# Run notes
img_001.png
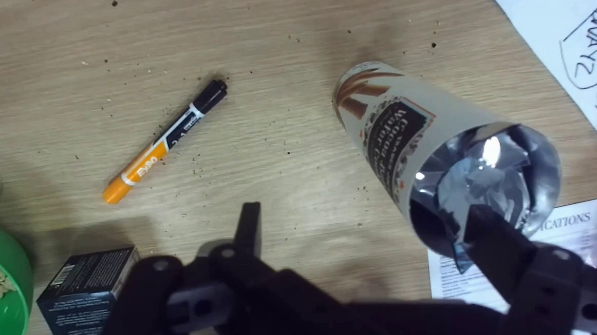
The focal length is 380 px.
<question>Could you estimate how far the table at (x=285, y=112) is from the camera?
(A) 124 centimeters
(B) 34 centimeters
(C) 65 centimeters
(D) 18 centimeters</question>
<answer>(B)</answer>
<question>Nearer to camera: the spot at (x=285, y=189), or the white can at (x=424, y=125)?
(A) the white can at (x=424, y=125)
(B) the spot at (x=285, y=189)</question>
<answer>(A)</answer>
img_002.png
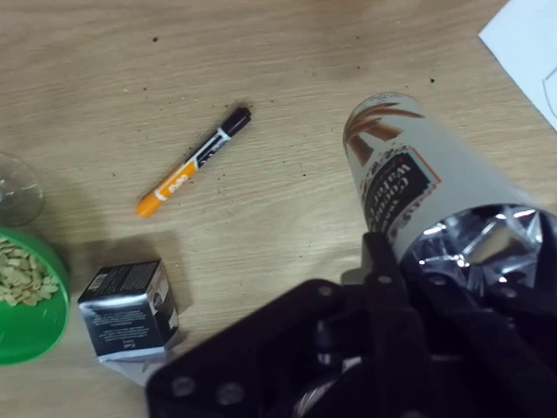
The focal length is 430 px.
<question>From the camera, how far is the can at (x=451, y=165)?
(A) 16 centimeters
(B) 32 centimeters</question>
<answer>(A)</answer>
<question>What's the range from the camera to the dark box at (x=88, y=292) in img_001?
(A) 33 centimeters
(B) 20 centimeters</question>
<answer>(A)</answer>
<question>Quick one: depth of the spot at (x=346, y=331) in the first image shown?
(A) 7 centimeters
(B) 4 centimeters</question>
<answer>(A)</answer>
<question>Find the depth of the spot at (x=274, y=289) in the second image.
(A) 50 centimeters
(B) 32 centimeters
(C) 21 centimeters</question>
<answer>(A)</answer>
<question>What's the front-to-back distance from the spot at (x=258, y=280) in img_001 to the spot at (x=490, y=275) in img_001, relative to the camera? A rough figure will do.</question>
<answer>5 centimeters</answer>
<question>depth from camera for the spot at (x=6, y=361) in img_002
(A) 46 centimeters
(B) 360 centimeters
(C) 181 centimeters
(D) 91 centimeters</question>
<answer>(A)</answer>
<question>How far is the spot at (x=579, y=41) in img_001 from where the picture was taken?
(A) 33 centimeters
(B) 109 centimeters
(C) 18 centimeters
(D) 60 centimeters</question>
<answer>(A)</answer>
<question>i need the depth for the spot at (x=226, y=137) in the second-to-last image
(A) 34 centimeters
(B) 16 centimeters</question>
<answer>(A)</answer>
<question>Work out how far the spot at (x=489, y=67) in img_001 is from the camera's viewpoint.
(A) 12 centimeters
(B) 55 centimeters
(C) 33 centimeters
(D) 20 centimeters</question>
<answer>(C)</answer>
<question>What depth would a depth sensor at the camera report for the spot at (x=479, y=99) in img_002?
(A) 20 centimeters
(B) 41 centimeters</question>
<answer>(B)</answer>
